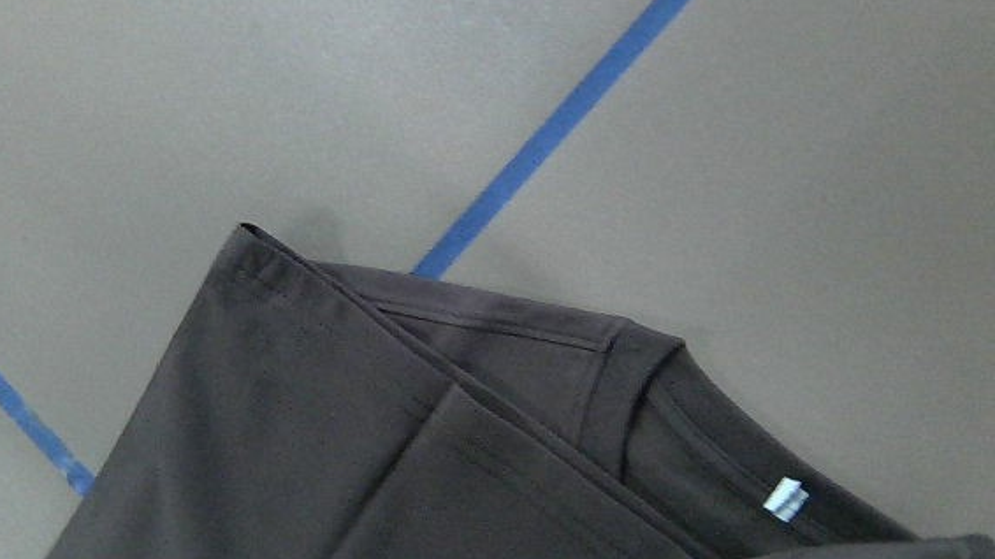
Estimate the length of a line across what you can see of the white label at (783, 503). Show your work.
Physical size ≈ 1.5 cm
Edges: (774, 516), (801, 482)
Apparent size = √((801 - 774)² + (516 - 482)²) = 43 px
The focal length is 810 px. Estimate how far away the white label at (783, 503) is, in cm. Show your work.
Distance from the camera = focal length × physical size / apparent size = 810 × 1.5 / 43 = 28.3 cm
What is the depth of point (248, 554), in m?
0.321
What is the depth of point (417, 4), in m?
0.313
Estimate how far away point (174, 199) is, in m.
0.335
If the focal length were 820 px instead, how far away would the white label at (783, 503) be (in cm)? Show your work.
Distance from the camera = focal length × physical size / apparent size = 820 × 1.5 / 43 = 28.6 cm
